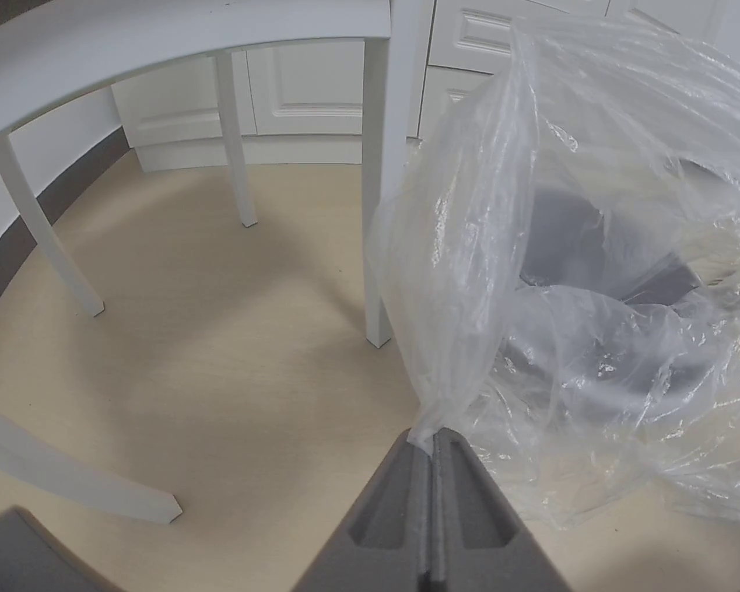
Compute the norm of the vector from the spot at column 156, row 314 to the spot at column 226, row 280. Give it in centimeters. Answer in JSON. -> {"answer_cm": 12.8}
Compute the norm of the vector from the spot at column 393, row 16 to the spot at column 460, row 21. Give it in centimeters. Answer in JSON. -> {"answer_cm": 53.9}
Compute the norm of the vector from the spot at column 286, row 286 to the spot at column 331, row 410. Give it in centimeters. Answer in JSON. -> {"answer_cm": 21.7}
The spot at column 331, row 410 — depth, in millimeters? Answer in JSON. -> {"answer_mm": 356}
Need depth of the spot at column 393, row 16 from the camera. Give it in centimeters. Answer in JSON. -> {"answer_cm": 13.7}
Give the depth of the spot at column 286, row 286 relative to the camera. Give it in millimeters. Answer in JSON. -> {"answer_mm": 485}
